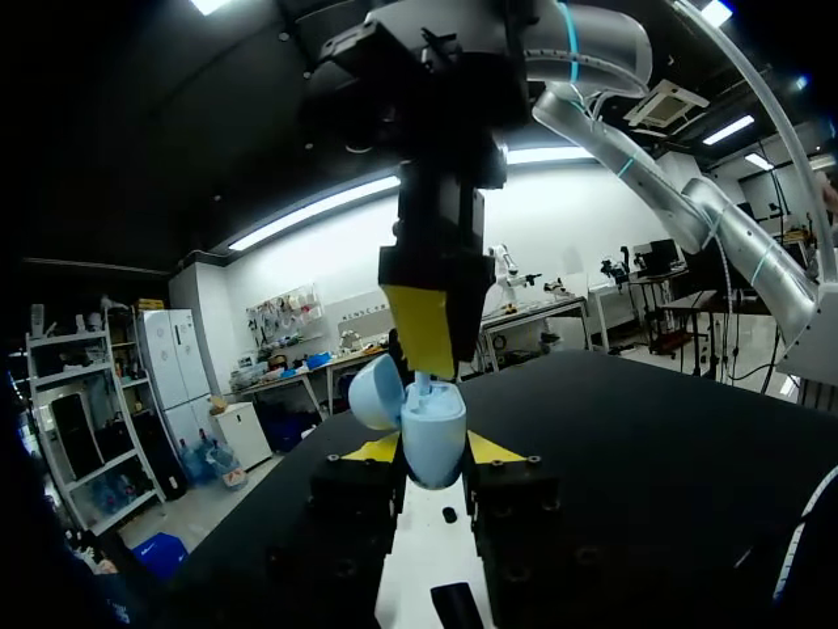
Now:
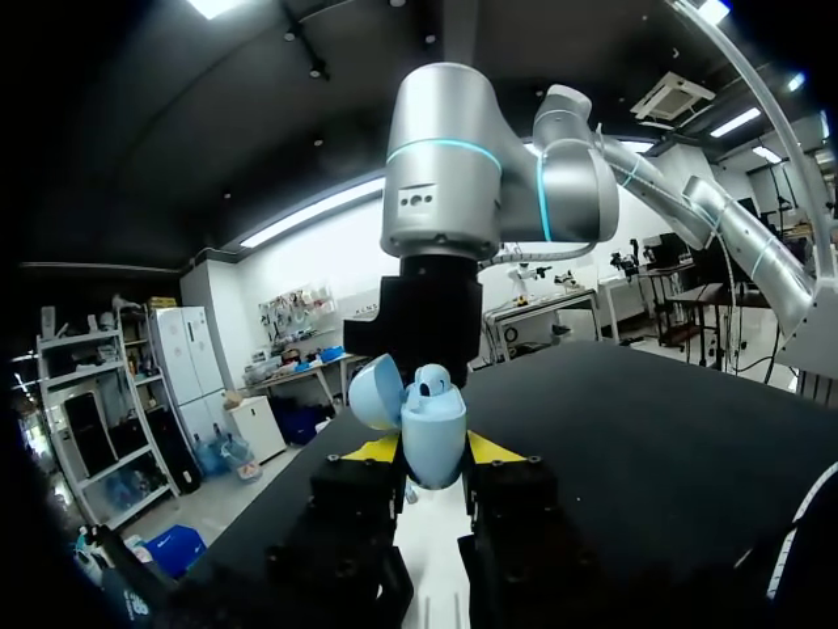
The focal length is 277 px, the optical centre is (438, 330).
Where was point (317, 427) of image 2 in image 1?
[303, 434]
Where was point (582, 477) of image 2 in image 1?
[576, 508]
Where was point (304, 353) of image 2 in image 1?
[290, 359]
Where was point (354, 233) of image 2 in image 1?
[347, 237]
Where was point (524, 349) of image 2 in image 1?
[513, 357]
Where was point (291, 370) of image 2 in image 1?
[277, 376]
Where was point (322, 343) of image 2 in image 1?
[309, 350]
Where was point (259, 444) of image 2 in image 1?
[245, 451]
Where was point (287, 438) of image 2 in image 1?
[273, 445]
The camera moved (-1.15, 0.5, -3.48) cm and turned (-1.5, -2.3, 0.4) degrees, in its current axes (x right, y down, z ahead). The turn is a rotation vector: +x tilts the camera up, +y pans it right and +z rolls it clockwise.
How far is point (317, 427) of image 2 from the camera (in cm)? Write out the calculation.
In image 1: (303, 434)
Lens distortion: too large to triangulate
Depth by eye ~ 244.5 cm
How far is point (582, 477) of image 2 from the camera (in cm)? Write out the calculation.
In image 1: (576, 508)
Lens distortion: too large to triangulate
Depth by eye ~ 20.7 cm
